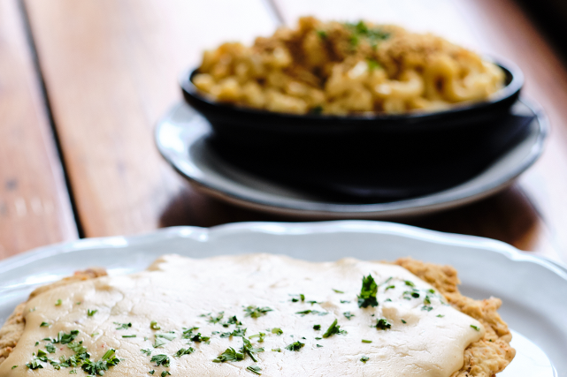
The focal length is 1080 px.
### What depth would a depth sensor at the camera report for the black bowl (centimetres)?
About 57.6 cm.

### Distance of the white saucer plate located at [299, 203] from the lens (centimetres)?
About 56.7 cm.

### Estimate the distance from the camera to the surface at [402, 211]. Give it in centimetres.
About 55.4 cm.

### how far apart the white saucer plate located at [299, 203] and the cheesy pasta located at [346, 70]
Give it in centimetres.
About 9.2 cm.

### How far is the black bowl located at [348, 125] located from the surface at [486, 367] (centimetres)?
About 19.0 cm.

